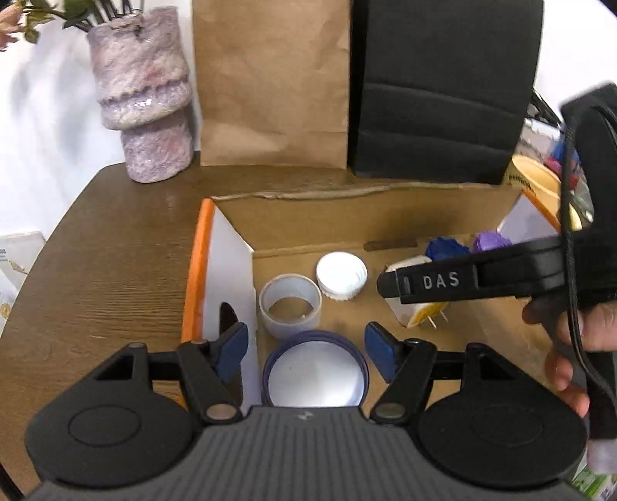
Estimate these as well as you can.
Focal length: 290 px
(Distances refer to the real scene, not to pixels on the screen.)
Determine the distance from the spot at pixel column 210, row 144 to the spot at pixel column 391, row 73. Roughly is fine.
256 mm
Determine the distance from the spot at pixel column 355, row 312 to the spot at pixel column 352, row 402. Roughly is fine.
74 mm
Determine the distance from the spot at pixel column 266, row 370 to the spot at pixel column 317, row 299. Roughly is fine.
62 mm
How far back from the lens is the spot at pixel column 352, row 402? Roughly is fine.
166 mm
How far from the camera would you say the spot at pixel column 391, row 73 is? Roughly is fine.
270 mm
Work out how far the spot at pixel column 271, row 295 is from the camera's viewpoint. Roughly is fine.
211 mm
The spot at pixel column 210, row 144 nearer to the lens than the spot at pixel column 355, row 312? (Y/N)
N
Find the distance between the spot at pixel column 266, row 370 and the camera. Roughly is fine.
178 mm
